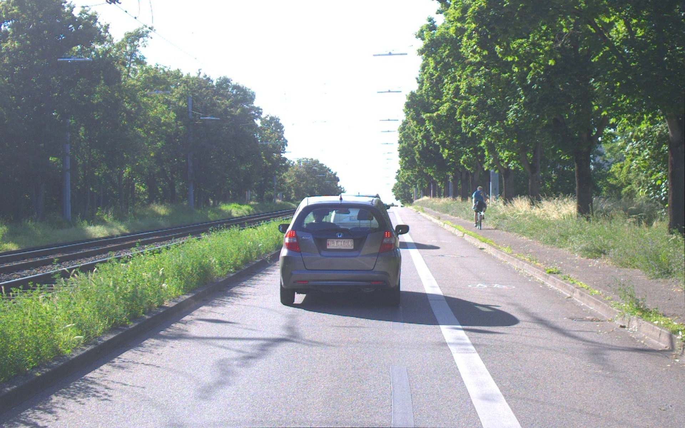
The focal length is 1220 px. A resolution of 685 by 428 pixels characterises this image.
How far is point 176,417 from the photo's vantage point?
8540 mm

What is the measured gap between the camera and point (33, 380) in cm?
930

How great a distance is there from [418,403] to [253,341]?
3943 millimetres

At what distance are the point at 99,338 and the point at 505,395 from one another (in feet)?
13.7

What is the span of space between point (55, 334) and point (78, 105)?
179ft

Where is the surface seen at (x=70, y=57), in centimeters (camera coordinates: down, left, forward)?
(-796, 1426, 6450)

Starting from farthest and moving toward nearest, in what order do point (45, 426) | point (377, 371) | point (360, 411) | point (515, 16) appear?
1. point (515, 16)
2. point (377, 371)
3. point (360, 411)
4. point (45, 426)

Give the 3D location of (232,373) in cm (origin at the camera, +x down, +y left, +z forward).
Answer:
(141, 94, 1062)

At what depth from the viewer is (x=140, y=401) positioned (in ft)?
29.7

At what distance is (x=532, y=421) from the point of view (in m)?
8.41

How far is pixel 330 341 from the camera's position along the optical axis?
13.0 metres

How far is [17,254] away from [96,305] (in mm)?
18802

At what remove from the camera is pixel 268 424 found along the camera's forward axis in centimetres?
818

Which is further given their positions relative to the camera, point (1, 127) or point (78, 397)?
point (1, 127)

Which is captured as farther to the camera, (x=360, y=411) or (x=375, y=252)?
(x=375, y=252)

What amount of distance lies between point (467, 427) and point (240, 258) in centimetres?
1404

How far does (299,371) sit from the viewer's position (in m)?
10.7

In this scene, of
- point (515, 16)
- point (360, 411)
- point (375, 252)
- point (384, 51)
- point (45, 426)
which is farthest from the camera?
point (384, 51)

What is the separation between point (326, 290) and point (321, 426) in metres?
7.70

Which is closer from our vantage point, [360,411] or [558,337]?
[360,411]

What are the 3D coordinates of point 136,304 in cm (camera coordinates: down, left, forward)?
(103, 225, 1349)

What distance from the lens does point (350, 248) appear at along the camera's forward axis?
1581 centimetres

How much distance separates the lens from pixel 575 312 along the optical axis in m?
16.5
